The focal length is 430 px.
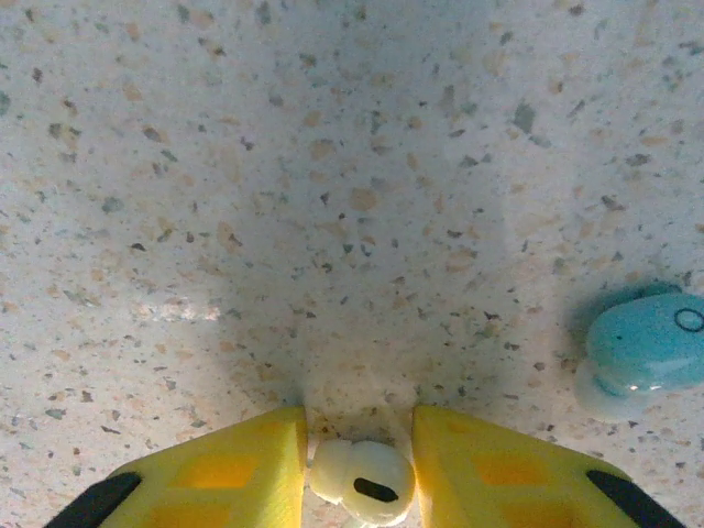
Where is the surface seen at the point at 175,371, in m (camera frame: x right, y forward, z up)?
(-0.036, 0.087, -0.021)

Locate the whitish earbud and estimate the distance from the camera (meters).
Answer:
(361, 481), 0.085 meters

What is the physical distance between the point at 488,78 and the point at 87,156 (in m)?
0.063

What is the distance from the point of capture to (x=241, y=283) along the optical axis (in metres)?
0.077

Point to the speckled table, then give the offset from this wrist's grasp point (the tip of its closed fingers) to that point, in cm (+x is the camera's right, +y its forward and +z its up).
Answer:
(331,165), offset (-0.5, -2.5, 5.1)

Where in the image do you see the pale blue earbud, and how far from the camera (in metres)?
[649,350], 0.066 metres

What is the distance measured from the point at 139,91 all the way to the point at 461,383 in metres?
0.076

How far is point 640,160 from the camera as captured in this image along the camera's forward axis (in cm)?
6.5

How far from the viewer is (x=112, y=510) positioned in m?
0.055

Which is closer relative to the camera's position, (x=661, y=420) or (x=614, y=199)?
(x=614, y=199)

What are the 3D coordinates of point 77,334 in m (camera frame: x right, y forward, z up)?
(-0.054, 0.084, -0.013)

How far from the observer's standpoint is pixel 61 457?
10.0 centimetres

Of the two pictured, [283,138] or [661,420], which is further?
[661,420]

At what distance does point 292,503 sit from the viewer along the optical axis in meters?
0.078

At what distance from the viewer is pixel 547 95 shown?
62 mm

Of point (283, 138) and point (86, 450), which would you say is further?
point (86, 450)

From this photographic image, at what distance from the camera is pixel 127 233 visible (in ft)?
0.243

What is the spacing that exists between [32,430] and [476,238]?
10.5cm

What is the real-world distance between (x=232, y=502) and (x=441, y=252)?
0.049 m

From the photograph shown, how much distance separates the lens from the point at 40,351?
0.086m
